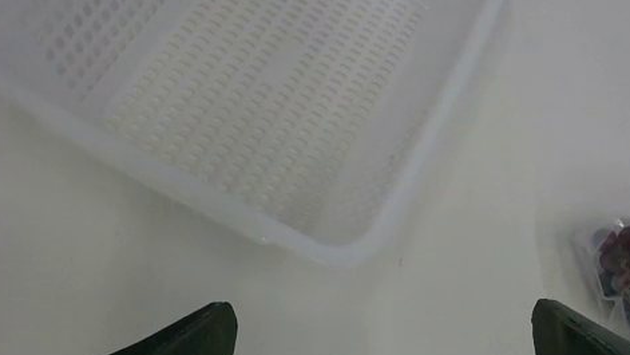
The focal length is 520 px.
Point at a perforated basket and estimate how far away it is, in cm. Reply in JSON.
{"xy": [269, 73], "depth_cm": 43.6}
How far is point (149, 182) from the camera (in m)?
0.291
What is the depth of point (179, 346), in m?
0.110
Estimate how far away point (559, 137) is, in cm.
50.9
